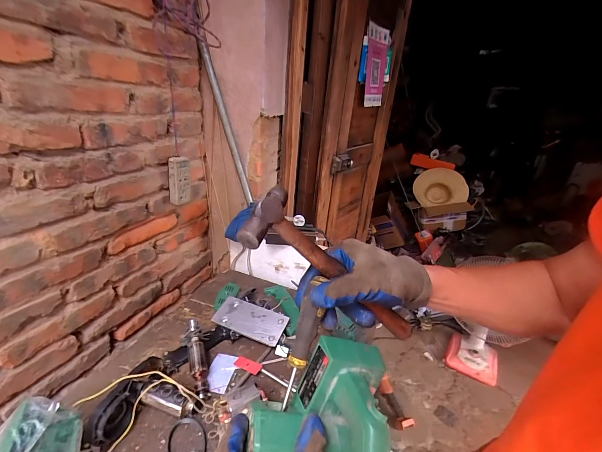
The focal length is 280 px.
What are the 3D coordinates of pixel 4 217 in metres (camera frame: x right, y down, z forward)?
(-0.531, -0.015, 0.509)

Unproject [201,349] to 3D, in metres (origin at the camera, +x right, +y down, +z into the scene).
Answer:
(-0.196, 0.243, 0.559)

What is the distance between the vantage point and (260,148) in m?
0.939

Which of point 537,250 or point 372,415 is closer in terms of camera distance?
point 372,415

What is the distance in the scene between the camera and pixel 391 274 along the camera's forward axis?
30.4 cm

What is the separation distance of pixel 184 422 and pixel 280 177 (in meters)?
0.811

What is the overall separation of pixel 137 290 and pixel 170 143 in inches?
17.24

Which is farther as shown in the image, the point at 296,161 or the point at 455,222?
the point at 455,222

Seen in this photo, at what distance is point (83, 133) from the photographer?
2.000ft

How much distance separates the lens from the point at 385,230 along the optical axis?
2232mm

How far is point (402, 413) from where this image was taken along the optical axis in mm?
1254

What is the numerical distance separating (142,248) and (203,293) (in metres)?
0.220

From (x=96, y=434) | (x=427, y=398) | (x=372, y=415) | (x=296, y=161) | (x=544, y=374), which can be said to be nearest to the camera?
(x=372, y=415)

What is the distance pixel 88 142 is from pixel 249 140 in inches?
16.91

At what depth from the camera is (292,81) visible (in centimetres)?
93.5

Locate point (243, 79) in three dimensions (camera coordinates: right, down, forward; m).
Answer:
(-0.182, -0.466, 0.905)

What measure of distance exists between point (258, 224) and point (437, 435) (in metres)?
1.451

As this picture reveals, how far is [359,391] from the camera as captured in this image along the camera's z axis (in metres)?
0.262

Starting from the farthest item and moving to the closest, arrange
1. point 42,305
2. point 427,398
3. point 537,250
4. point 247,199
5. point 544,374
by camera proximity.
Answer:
point 537,250, point 427,398, point 247,199, point 42,305, point 544,374

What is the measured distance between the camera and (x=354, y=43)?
929 mm

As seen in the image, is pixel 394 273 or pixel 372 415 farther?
pixel 394 273

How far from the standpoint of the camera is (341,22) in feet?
2.597

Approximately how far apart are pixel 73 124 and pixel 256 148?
0.467m
